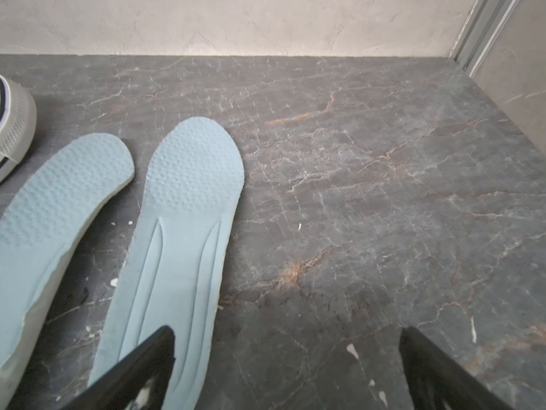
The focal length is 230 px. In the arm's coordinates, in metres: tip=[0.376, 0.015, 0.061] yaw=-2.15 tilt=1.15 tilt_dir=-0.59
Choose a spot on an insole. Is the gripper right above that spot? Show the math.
Insole: pixel (170, 275)
Going straight down, the gripper lands at: (290, 356)
Gap right in the picture ≈ -0.082 m
Gap up in the picture ≈ 0.042 m
Picture right, in the arm's axes = (cos(yaw), sin(yaw)) = (cos(-2.15), sin(-2.15)) = (-0.547, -0.837)
Picture up, in the arm's axes = (-sin(yaw), cos(yaw)) = (0.837, -0.547)
Move = gap right * picture right + gap up * picture up = -0.082 * (-0.547, -0.837) + 0.042 * (0.837, -0.547) = (0.080, 0.046) m
Goal = tip + move = (0.376, 0.015) + (0.080, 0.046) = (0.456, 0.061) m
Length of the move = sqrt(0.080^2 + 0.046^2) = 0.092 m
Lined up (within 0.02 m)? 0.092 >= 0.02, so no
